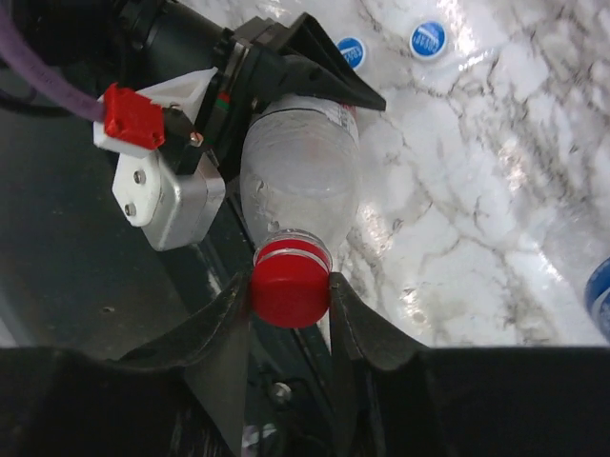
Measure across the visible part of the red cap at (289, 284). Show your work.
Physical size ≈ 3.6 cm
Edge pixels: (289, 328), (291, 238)
Size in the image = √((291 - 289)² + (328 - 238)²) = 90 px
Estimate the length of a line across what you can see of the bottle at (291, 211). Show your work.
Physical size ≈ 6.1 cm
Edge pixels: (243, 211), (355, 211)
Size in the image = 355 - 243 = 112 px
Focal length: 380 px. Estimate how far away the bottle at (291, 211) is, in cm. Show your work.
Distance from the camera = focal length × physical size / size in the image = 380 × 6.1 / 112 = 20.7 cm
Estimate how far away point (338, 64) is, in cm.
23.0
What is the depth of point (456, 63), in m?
0.300
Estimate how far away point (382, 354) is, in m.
0.070
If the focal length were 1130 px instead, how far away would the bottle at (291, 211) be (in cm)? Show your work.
Distance from the camera = focal length × physical size / size in the image = 1130 × 6.1 / 112 = 61.5 cm
